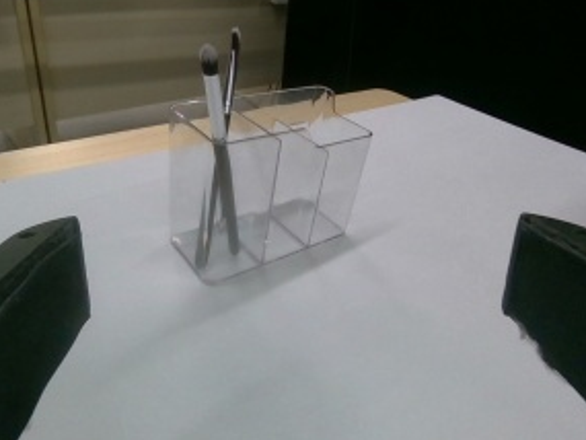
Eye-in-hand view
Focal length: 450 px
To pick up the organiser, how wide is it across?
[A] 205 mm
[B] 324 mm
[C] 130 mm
C
